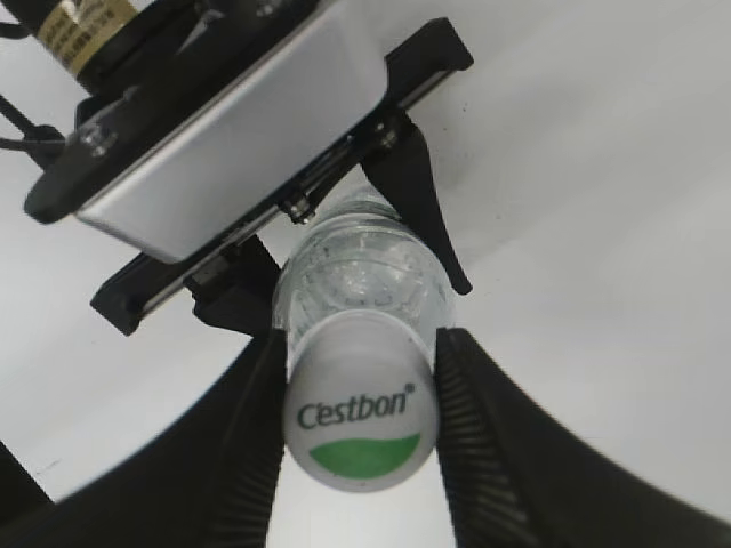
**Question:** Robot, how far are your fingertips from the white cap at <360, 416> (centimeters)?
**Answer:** I'd put it at 2.1 centimeters.

